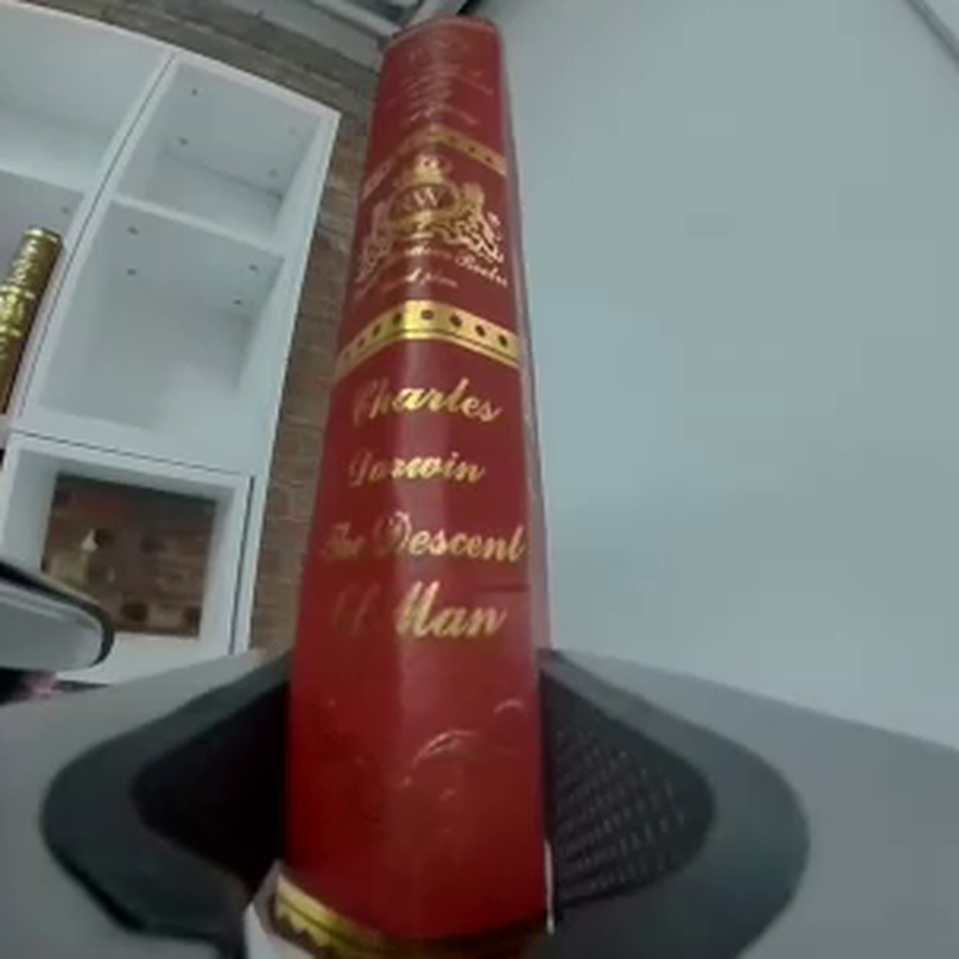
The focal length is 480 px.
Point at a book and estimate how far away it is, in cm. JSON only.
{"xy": [425, 517], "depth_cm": 9.3}
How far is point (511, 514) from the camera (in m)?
0.10
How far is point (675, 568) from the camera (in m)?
0.44
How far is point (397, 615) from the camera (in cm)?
8.7
